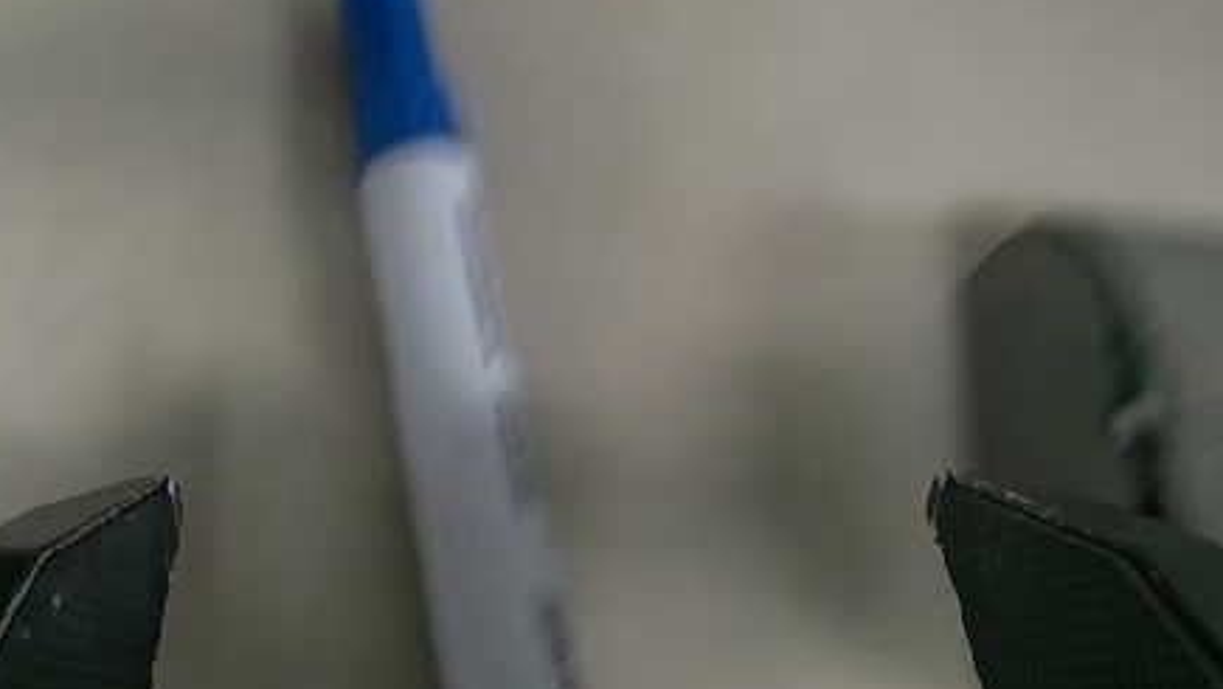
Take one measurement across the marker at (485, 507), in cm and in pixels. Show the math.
Actual span: about 1.2 cm
Edges: (413, 520), (538, 498)
Apparent span = sqrt((538 - 413)^2 + (520 - 498)^2) = 127 px
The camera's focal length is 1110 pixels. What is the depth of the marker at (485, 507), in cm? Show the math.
Distance = focal length * actual span / apparent span = 1110 * 1.2 / 127 = 10.5 cm
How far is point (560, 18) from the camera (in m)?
0.134
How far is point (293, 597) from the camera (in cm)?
10.8
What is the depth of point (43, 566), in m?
0.073
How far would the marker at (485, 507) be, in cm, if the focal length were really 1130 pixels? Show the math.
Distance = focal length * actual span / apparent span = 1130 * 1.2 / 127 = 10.7 cm
